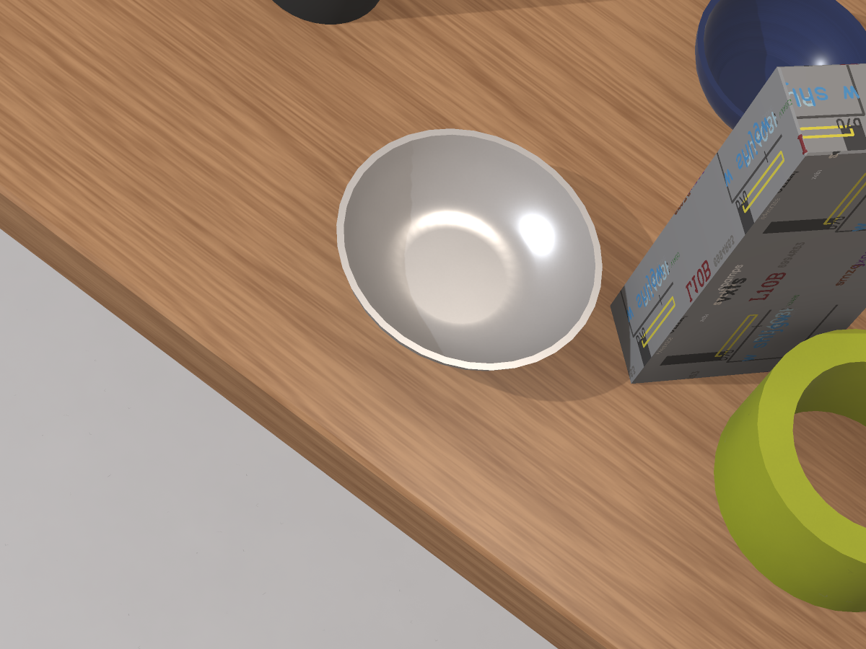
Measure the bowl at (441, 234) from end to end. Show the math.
True span ≈ 11.3 cm
Edge pixels: (349, 181), (588, 319)
Span in pixels = √((588 - 349)² + (319 - 181)²) = 276 px
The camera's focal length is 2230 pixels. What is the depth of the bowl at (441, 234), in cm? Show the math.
Depth = focal length · true span / span in pixels = 2230 · 11.3 / 276 = 91.3 cm
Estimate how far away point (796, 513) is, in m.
0.874
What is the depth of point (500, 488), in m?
0.900
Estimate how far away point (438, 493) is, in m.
0.892
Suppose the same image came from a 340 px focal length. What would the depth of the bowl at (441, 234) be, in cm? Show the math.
Depth = focal length · true span / span in pixels = 340 · 11.3 / 276 = 13.9 cm
